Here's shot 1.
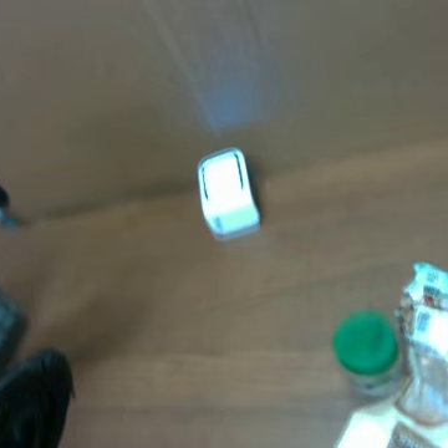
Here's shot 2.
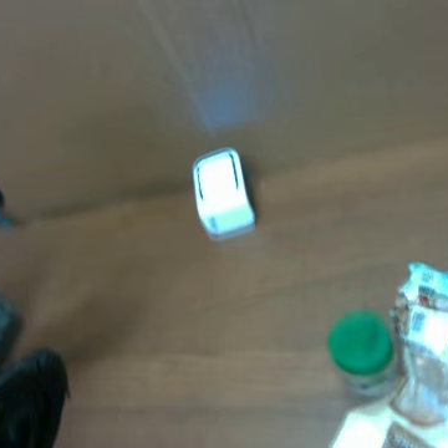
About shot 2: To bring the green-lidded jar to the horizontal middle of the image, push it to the left.
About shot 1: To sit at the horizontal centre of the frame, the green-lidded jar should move left.
